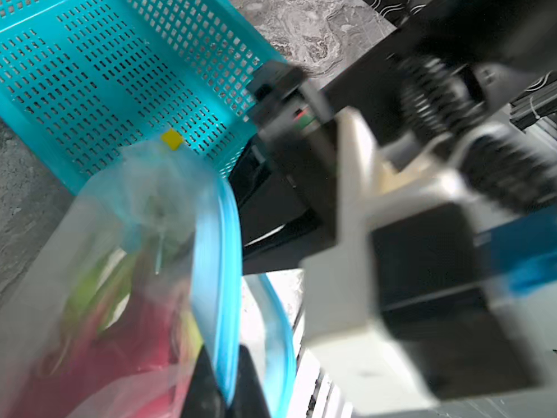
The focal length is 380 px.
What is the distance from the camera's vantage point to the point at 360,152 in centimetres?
12.3

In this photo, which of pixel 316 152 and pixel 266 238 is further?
pixel 266 238

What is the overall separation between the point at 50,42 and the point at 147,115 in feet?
0.448

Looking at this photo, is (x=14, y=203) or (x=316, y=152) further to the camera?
(x=14, y=203)

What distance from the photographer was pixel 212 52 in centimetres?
43.1

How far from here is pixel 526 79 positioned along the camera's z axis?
16.0cm

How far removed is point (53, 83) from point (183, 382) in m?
0.368

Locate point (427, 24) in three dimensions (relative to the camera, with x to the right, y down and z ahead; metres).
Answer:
(0.062, -0.073, 0.159)

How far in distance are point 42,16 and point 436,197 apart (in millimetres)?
481

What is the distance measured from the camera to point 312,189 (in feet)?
0.507

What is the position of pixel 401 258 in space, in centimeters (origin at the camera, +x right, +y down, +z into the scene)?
(2.7, 1.0, 9.1)

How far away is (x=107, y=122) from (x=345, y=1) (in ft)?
1.633

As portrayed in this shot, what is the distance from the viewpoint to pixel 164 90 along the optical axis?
0.440 meters

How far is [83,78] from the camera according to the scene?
1.297ft

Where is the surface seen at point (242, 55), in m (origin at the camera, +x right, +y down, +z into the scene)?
(-0.043, -0.168, 0.417)

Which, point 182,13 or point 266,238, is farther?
point 182,13

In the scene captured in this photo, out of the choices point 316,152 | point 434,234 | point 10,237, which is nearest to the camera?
point 434,234

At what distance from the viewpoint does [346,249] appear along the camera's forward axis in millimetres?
102

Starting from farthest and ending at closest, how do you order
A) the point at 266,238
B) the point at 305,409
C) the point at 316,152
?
1. the point at 305,409
2. the point at 266,238
3. the point at 316,152

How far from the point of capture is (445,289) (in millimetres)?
81

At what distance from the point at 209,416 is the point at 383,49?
0.149 metres

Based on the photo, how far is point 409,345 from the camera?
83 millimetres
